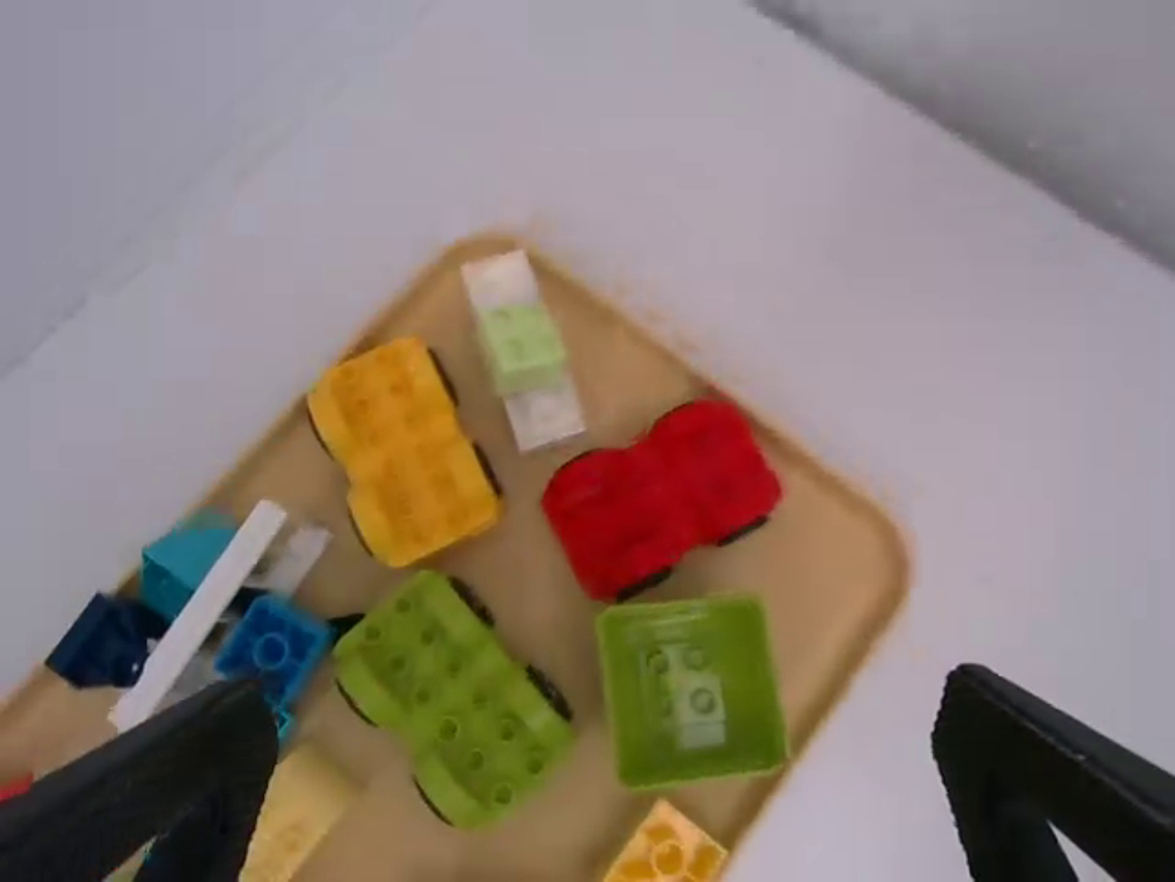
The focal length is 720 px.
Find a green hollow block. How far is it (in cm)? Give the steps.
Pixel: (693, 691)
Edge pixels: (679, 600), (704, 779)
Apparent span = √((704 − 679)² + (779 − 600)²) = 181 px
Real span ≈ 6.5 cm
Depth = focal length × real span ÷ apparent span = 720 × 6.5 ÷ 181 = 25.9 cm
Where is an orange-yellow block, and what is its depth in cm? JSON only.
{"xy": [665, 851], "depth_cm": 27.2}
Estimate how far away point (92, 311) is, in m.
0.362
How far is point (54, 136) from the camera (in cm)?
32.6
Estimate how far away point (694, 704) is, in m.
0.278
